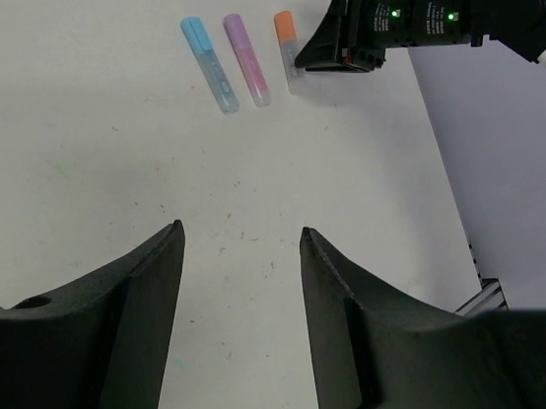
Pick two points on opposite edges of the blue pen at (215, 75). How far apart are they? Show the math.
Physical size ≈ 12.0 cm
Edge pixels: (187, 16), (233, 113)
Size in the image = √((233 − 187)² + (113 − 16)²) = 107 px
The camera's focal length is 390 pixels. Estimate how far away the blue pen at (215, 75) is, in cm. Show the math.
Distance from the camera = focal length × physical size ÷ size in the image = 390 × 12.0 ÷ 107 = 43.7 cm
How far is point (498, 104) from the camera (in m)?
0.700
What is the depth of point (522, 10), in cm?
31.5
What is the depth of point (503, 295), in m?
0.753
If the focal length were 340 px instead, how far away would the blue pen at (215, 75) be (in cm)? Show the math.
Distance from the camera = focal length × physical size ÷ size in the image = 340 × 12.0 ÷ 107 = 38.1 cm
